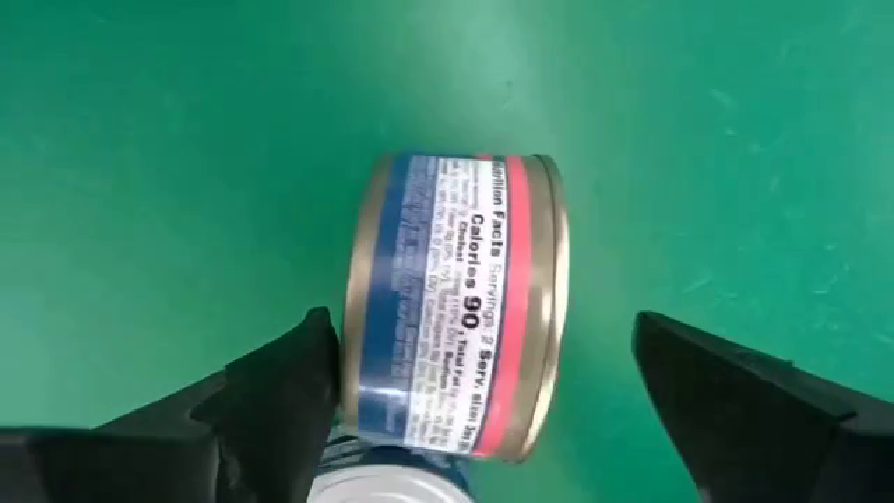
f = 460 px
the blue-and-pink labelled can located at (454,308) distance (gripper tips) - 2.3 cm.
